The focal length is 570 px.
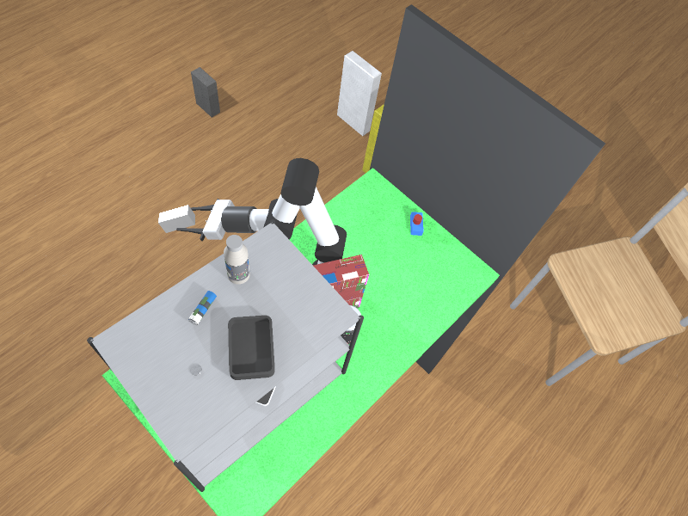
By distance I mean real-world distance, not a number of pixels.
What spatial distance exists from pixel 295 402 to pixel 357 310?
27.5 cm

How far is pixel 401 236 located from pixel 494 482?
1215 millimetres

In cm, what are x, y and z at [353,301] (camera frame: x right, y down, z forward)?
(2.4, 11.6, 151.2)

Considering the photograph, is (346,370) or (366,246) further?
(366,246)

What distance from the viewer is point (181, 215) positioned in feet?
4.705

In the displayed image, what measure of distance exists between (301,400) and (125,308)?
1.371 metres

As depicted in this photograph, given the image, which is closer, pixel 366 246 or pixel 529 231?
pixel 529 231

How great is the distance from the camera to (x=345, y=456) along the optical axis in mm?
2279

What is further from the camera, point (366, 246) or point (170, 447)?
point (366, 246)

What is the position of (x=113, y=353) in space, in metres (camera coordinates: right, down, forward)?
(-0.436, 0.180, 1.072)

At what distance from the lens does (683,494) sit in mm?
2340

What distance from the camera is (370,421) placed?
2355 mm

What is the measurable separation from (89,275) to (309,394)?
5.099 feet

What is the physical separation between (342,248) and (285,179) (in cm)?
28.2

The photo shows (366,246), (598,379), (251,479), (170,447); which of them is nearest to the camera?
(170,447)

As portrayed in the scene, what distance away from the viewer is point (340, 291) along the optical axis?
143.1 centimetres

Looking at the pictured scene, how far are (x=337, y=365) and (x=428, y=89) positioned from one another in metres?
0.737

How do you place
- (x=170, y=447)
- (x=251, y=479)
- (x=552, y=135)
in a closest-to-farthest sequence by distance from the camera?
(x=170, y=447)
(x=552, y=135)
(x=251, y=479)

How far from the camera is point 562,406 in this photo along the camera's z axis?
2.469 metres

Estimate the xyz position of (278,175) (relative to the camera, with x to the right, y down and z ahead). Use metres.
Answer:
(-0.337, -0.421, 2.910)

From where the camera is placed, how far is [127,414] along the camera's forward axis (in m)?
2.274

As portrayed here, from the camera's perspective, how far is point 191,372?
1067 millimetres

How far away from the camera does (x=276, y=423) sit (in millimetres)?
1388
